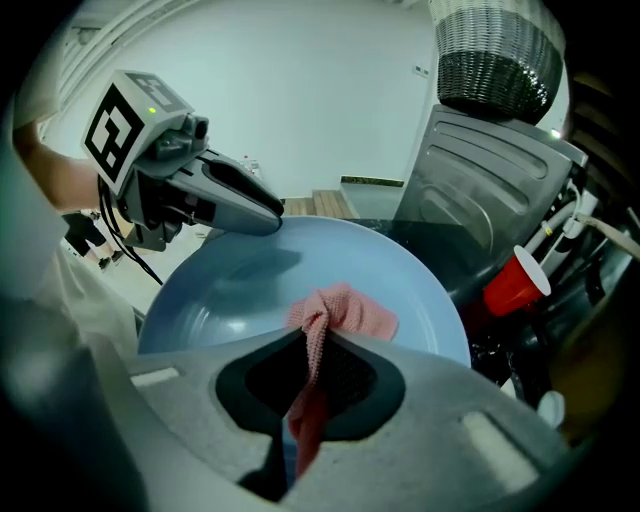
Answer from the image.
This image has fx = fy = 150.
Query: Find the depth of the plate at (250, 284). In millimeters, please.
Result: 146mm
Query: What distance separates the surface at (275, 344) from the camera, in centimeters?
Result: 7cm
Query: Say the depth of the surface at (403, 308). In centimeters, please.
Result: 12cm
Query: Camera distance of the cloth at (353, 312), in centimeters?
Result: 12cm
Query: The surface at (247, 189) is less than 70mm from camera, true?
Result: Nope
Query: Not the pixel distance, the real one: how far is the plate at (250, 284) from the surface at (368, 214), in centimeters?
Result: 140cm
